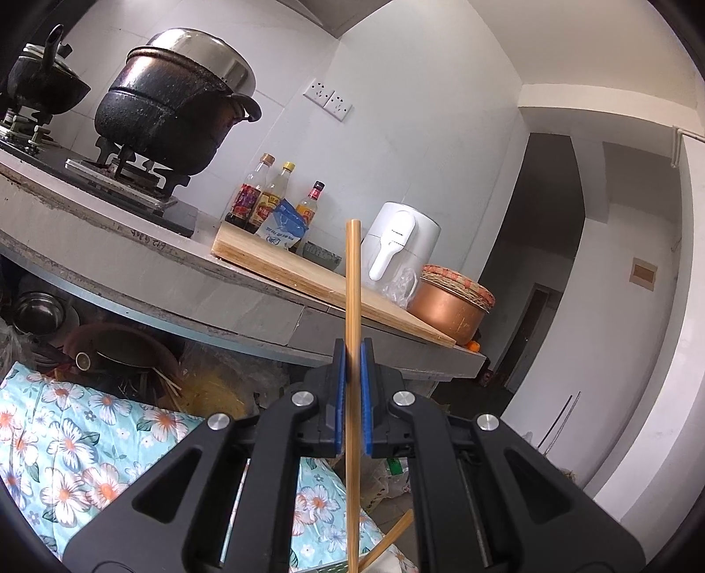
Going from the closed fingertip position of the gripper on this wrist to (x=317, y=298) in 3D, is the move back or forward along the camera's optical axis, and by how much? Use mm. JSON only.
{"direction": "forward", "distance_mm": 203}

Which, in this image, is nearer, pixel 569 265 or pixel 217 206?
pixel 217 206

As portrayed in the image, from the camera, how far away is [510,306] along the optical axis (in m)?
4.323

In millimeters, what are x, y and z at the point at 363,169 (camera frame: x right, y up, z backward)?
(33, 406, -933)

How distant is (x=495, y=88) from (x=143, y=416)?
2.053 metres

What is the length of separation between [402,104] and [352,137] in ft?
1.000

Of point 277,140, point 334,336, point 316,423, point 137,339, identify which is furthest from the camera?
point 277,140

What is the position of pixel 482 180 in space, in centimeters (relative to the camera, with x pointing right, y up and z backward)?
(73.3, 57.3, -134.6)

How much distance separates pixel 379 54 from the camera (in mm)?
801

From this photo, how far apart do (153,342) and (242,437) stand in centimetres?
64.0

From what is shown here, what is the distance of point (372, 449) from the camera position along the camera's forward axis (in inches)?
2.63

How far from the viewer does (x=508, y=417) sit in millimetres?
2084

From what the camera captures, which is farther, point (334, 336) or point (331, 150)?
point (331, 150)

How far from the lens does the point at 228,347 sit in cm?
31.8

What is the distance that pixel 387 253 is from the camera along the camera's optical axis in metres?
0.776

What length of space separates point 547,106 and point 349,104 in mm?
1454

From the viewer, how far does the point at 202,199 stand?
2.222 ft

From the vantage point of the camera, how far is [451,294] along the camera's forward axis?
601mm

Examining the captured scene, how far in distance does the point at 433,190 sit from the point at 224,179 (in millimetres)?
886

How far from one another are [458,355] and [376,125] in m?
0.841

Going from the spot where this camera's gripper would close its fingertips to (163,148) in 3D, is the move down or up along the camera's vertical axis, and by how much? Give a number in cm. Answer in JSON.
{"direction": "up", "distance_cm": 22.8}

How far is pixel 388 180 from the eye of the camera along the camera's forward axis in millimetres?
1007

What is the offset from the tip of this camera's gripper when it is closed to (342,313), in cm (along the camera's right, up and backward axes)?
(-1.6, -0.8, -22.4)

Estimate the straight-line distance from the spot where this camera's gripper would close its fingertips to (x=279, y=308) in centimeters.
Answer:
19.2

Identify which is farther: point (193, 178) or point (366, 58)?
point (366, 58)

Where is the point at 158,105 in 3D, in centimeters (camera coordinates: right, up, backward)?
(-27.4, 24.6, -24.4)

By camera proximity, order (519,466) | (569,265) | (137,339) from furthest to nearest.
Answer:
1. (569,265)
2. (137,339)
3. (519,466)
